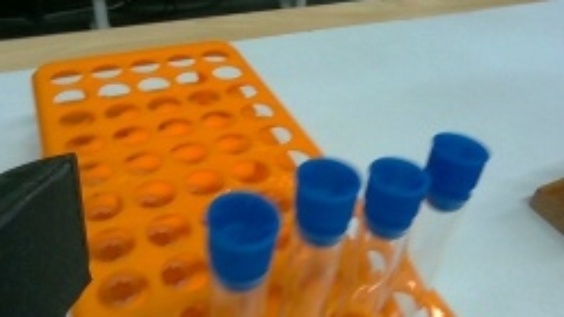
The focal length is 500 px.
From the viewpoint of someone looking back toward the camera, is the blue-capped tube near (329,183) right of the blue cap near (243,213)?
no
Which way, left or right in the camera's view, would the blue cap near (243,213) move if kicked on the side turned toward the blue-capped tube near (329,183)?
left
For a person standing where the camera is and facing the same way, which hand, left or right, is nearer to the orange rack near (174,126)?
left
